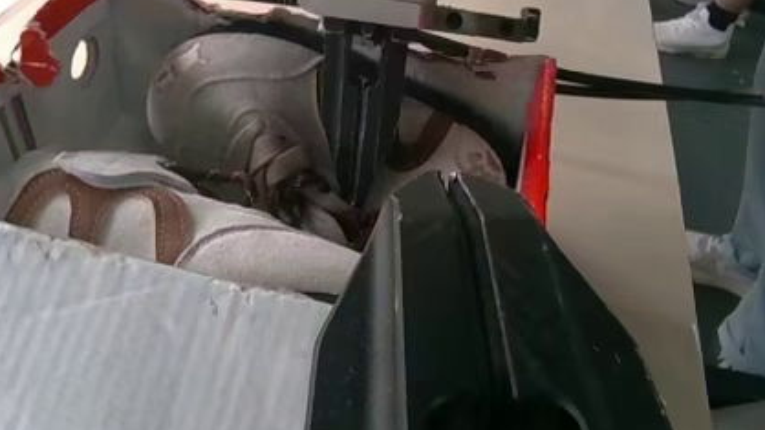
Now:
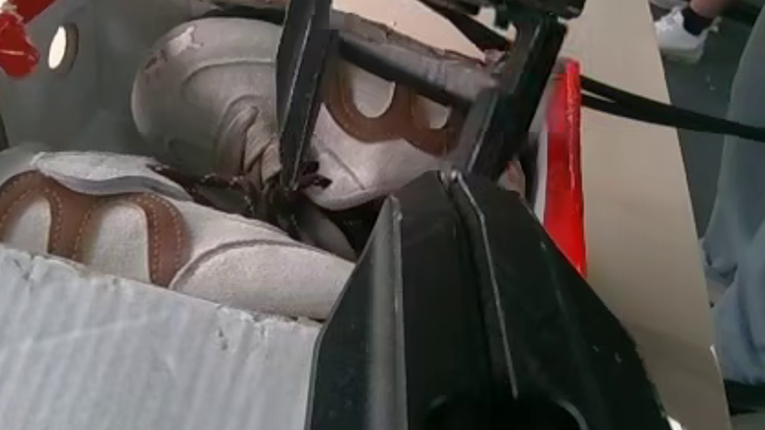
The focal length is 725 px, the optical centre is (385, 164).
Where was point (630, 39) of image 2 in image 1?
[629, 37]
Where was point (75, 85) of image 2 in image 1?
[96, 92]
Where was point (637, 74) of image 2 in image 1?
[634, 70]
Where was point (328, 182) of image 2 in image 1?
moved
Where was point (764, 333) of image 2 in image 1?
out of view
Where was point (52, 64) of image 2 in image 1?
[74, 75]
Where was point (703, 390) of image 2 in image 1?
[685, 367]
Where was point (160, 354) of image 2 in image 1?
[159, 319]
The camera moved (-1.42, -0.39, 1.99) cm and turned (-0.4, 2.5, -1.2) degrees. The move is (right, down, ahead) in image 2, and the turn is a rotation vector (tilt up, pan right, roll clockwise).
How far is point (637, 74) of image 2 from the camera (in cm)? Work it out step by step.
Same point in image 1: (634, 70)
Lens distortion: small
Corrected for the turn = (634, 70) rotated by (0.4, -2.5, 1.2) degrees = (601, 71)
Parallax in x = 601 - 637 = -36 px
Pixels from centre = 601 - 385 = 216 px
Depth = (focal length * move right - pixels from centre * move ahead) / parallax = (725 * (-1.42) - 216 * 1.99) / (-36) = (-1029.5 - 429.84) / (-36) = -1459.34 / (-36) = 40.5 cm
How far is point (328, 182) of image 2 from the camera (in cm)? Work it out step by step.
Same point in image 1: it moved, so can't triangulate
Depth: about 23.7 cm
